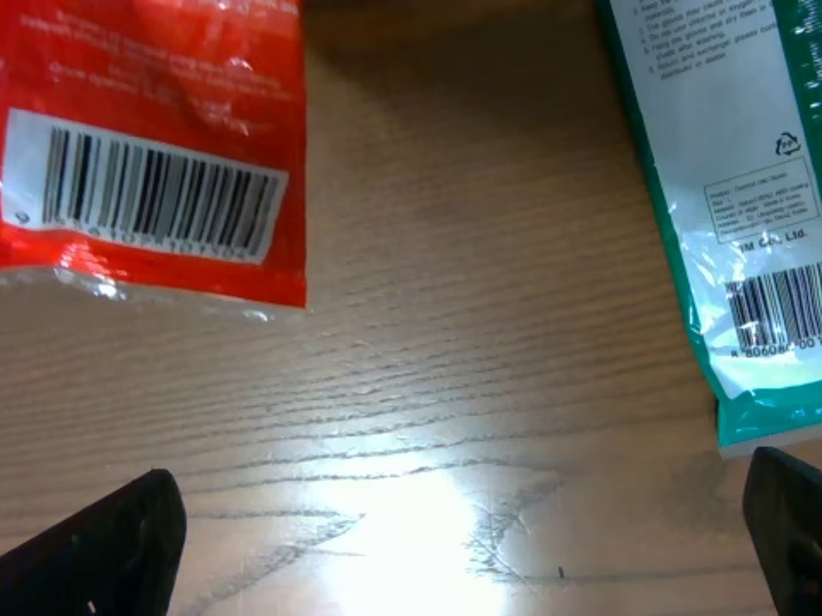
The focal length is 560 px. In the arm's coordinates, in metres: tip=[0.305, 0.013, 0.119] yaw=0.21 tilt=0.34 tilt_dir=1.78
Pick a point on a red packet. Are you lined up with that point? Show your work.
Red packet: pixel (107, 112)
Where the gripper would land: (451, 363)
Gap right in the image ≈ -0.059 m
Gap up in the image ≈ 0.068 m
Image right, in the arm's axes = (cos(yaw), sin(yaw)) = (cos(0.21), sin(0.21)) = (0.978, 0.208)
Image up, in the arm's axes = (-sin(yaw), cos(yaw)) = (-0.208, 0.978)
Move = gap right * image right + gap up * image up = -0.059 * (0.978, 0.208) + 0.068 * (-0.208, 0.978) = (-0.072, 0.054) m
New position = tip + move = (0.305, 0.013) + (-0.072, 0.054) = (0.233, 0.067) m
Length of the move = sqrt((-0.072)^2 + 0.054^2) = 0.090 m
Lined up (within 0.02 m)? 0.090 >= 0.02, so no
